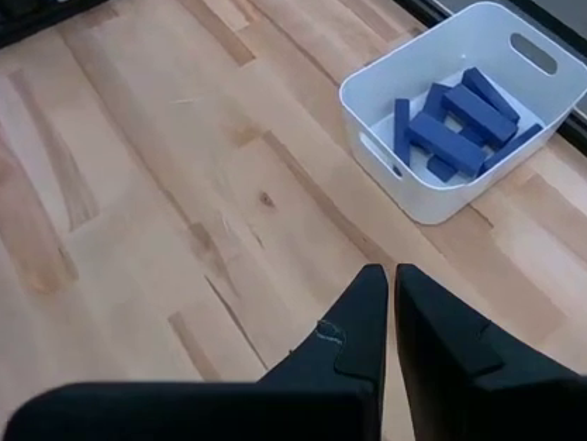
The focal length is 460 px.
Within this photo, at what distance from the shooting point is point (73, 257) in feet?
1.438

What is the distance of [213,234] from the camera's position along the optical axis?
0.430 m

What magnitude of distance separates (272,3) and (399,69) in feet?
0.753

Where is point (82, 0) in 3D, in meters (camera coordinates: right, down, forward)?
(-0.254, -0.267, 0.583)

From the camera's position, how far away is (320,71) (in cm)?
50.5

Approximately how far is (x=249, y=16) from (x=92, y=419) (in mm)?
584

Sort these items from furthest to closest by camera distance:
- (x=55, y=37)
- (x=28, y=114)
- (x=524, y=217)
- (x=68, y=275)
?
1. (x=55, y=37)
2. (x=28, y=114)
3. (x=68, y=275)
4. (x=524, y=217)

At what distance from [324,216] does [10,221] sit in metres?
0.295

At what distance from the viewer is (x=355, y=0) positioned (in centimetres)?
55.1

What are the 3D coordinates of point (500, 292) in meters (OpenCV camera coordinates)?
(0.175, 0.061, 0.370)

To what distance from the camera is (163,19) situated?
0.572 metres

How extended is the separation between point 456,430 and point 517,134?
1.375 ft

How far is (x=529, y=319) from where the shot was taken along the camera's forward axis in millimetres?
356

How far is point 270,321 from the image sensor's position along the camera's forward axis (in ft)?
1.269

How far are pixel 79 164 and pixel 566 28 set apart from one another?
5.905 ft

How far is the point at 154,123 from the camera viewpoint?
49.9 cm

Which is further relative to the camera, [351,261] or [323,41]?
[323,41]

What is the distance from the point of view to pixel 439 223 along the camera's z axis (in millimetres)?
404

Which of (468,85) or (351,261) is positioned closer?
(351,261)

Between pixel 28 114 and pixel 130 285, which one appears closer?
pixel 130 285

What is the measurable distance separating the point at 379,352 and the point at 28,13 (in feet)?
2.140

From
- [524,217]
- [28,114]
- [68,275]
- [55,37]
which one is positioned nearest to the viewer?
[524,217]

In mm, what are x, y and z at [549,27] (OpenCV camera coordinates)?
(974, -737, 1609)
